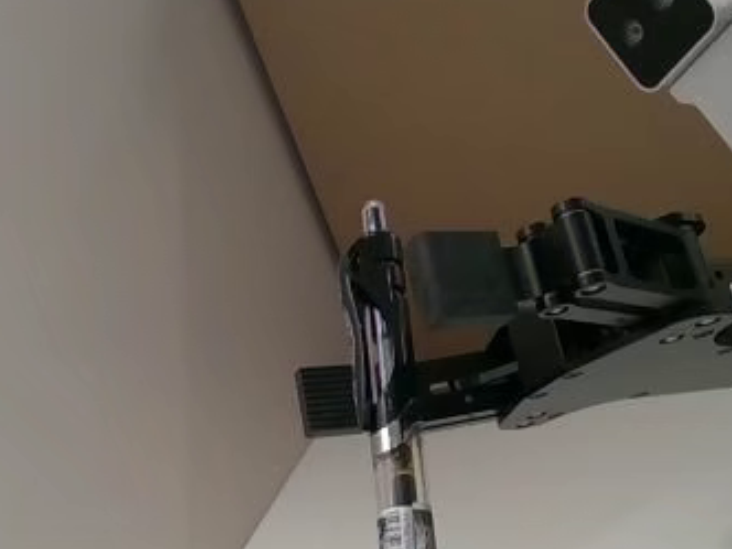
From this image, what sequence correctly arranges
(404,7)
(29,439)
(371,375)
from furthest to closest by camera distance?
(404,7)
(29,439)
(371,375)

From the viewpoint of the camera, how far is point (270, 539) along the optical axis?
684 mm

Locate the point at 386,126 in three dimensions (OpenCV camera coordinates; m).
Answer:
(0.020, -0.138, 0.821)

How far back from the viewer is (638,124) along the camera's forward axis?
743 millimetres

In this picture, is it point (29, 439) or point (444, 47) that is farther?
point (444, 47)

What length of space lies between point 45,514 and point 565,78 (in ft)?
1.746

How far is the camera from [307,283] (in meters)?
0.882

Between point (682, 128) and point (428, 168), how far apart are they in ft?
0.749

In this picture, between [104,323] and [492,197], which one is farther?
[492,197]

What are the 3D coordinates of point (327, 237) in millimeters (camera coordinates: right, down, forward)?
(-41, -40, 944)

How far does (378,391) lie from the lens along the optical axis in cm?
18.4

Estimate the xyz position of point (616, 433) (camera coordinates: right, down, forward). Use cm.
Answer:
(19.3, 12.3, 66.2)

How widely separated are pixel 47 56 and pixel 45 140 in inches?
2.57

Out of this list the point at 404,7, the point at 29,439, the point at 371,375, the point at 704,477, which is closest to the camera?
the point at 371,375

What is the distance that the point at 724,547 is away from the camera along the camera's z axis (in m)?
0.501

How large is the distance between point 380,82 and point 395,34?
0.046 m

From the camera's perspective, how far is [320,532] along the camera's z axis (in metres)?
0.666

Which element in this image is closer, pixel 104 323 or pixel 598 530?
pixel 598 530

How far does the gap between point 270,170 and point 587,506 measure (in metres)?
0.454

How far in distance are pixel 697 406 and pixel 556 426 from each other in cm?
11.1

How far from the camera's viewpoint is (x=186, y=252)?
708 millimetres

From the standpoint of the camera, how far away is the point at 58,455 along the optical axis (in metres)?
0.540

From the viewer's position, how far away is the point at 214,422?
0.689 meters
